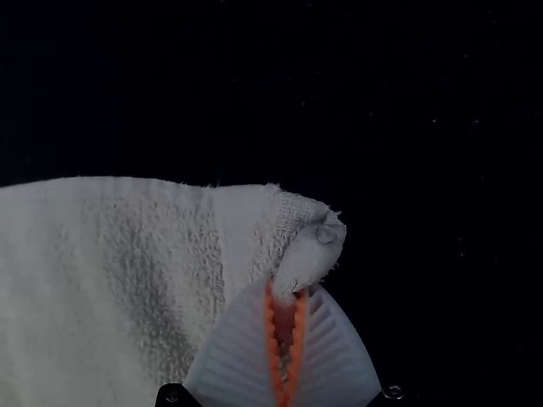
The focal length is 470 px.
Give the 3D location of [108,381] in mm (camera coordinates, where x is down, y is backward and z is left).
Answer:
(70, -170, 70)

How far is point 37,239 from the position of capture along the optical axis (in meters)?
0.18

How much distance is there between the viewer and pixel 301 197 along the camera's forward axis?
135mm

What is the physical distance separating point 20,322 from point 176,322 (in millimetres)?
101

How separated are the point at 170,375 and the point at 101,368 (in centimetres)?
3.8

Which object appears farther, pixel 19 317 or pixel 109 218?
pixel 19 317

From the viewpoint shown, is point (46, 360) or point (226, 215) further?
point (46, 360)

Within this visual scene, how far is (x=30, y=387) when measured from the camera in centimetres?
19.3

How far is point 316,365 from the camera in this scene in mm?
107

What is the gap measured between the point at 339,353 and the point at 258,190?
0.06 metres

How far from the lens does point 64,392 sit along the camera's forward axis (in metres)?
0.18

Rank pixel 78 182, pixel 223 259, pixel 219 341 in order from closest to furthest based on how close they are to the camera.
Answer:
pixel 219 341, pixel 223 259, pixel 78 182

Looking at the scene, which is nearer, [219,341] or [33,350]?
[219,341]

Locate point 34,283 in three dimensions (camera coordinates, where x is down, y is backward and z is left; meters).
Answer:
(0.033, -0.187, 0.112)

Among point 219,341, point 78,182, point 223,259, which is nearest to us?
point 219,341

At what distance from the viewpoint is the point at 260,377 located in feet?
0.34

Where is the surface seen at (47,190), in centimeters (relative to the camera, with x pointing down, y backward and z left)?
(-1.0, -18.3, 10.1)

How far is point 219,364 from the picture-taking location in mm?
107

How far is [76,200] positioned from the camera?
175 millimetres

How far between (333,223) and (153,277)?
0.07 meters

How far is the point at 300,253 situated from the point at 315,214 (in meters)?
0.01

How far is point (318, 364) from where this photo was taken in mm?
107

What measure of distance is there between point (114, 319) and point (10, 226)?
0.266 feet
